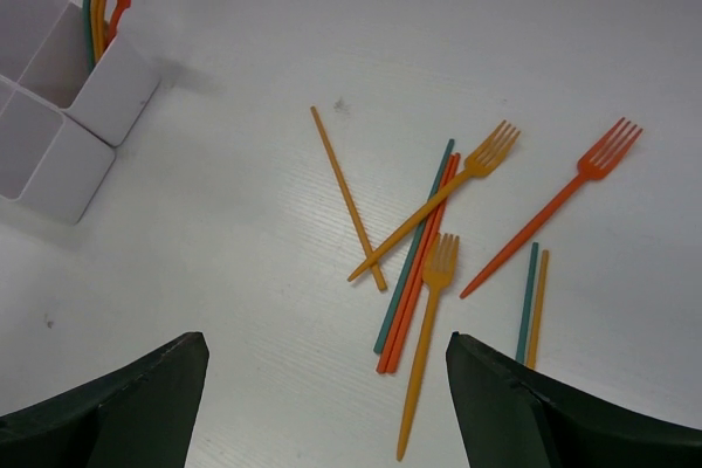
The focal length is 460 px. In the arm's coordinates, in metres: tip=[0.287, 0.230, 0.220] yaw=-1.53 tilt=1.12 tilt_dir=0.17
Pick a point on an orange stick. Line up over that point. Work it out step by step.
Orange stick: pixel (396, 338)
Where the gripper would land: (403, 374)
Gap right in the picture ≈ -0.004 m
Gap up in the picture ≈ 0.026 m
Picture right, in the arm's axes = (cos(yaw), sin(yaw)) = (cos(-1.53), sin(-1.53)) = (0.041, -0.999)
Picture up, in the arm's axes = (-sin(yaw), cos(yaw)) = (0.999, 0.041)
Move = gap right × picture right + gap up × picture up = -0.004 × (0.041, -0.999) + 0.026 × (0.999, 0.041) = (0.026, 0.005) m
New position = tip + move = (0.287, 0.230) + (0.026, 0.005) = (0.313, 0.235) m
Length of the move = √(0.026² + 0.005²) = 0.026 m
Lined up before the move (within 0.02 m)? 0.026 ≥ 0.02, so no
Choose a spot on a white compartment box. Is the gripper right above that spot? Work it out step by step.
White compartment box: pixel (16, 145)
Where the gripper would land: (403, 374)
Gap right in the picture ≈ -0.347 m
Gap up in the picture ≈ 0.213 m
Picture right, in the arm's axes = (cos(yaw), sin(yaw)) = (cos(-1.53), sin(-1.53)) = (0.041, -0.999)
Picture up, in the arm's axes = (-sin(yaw), cos(yaw)) = (0.999, 0.041)
Move = gap right × picture right + gap up × picture up = -0.347 × (0.041, -0.999) + 0.213 × (0.999, 0.041) = (0.199, 0.355) m
New position = tip + move = (0.287, 0.230) + (0.199, 0.355) = (0.486, 0.585) m
Length of the move = √(0.199² + 0.355²) = 0.407 m
Lined up (within 0.02 m)? 0.407 ≥ 0.02, so no
